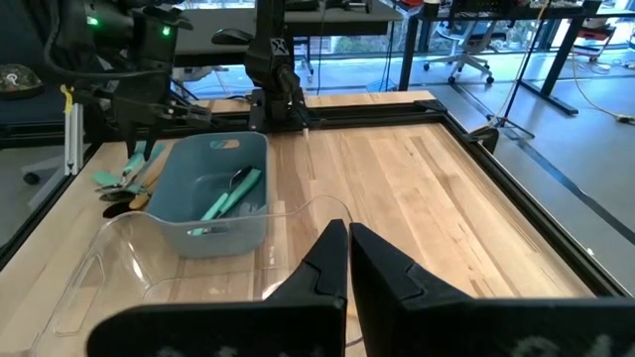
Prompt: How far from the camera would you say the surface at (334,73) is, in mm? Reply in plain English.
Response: From the viewpoint of this photo, the surface at (334,73) is 3240 mm away.

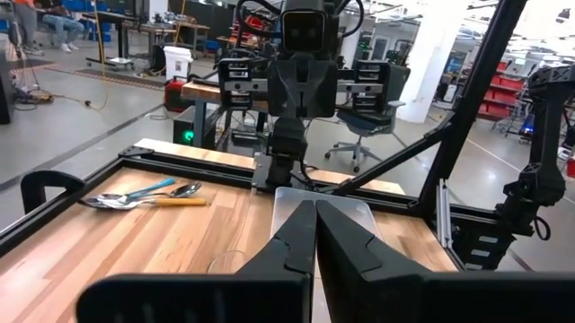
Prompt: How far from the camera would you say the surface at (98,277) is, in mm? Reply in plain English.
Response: From the viewpoint of this photo, the surface at (98,277) is 397 mm away.

